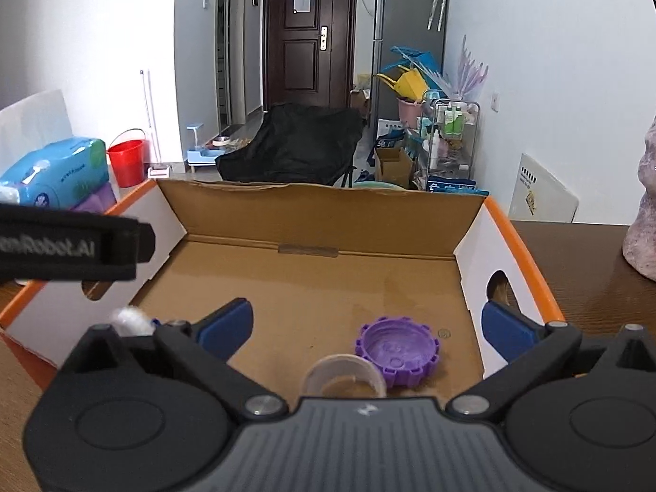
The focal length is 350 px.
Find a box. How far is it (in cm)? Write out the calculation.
Pixel: (392, 162)
Opposite edges: (376, 167), (412, 168)
Span in pixels = √((412 − 376)² + (168 − 167)²) = 36 px
True span ≈ 21.2 cm
Depth = focal length × true span ÷ span in pixels = 350 × 21.2 ÷ 36 = 206.1 cm
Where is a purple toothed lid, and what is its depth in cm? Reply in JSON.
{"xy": [403, 347], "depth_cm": 21.2}
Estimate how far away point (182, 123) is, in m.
2.340
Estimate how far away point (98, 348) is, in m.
0.064
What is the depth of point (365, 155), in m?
2.699
